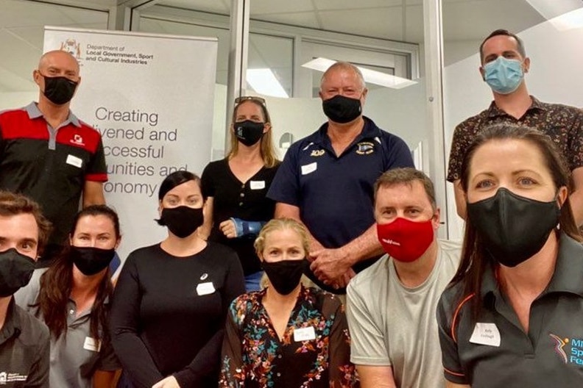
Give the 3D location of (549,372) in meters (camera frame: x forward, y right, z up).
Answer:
(1.06, 0.53, -0.37)

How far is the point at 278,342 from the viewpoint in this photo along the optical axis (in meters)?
1.99

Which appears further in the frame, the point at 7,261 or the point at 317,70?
the point at 317,70

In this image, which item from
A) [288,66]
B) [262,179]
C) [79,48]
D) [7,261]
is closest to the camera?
[7,261]

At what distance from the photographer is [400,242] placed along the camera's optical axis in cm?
170

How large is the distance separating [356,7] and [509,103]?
2092 millimetres

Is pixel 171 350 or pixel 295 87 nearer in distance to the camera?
pixel 171 350

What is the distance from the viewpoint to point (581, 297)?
1094 mm

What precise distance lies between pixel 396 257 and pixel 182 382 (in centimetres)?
98

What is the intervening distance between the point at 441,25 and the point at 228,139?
1.45 metres

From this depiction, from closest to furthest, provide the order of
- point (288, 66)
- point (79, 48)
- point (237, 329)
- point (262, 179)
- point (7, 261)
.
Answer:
point (7, 261) → point (237, 329) → point (262, 179) → point (79, 48) → point (288, 66)

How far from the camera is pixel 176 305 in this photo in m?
2.13

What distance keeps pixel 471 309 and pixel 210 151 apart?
8.00 feet

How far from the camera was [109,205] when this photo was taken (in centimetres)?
324

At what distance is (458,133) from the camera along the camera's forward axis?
7.65 ft

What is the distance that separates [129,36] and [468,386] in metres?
3.11

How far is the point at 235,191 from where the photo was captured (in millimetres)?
2586

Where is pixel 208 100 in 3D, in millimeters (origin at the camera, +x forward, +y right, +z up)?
(3443, -553, 626)

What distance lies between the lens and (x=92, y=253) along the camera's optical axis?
7.07ft

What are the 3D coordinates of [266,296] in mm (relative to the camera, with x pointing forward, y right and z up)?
(2125, -105, -423)

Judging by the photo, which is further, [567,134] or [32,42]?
[32,42]

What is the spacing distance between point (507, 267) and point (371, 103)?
229 cm

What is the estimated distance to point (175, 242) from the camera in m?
2.30
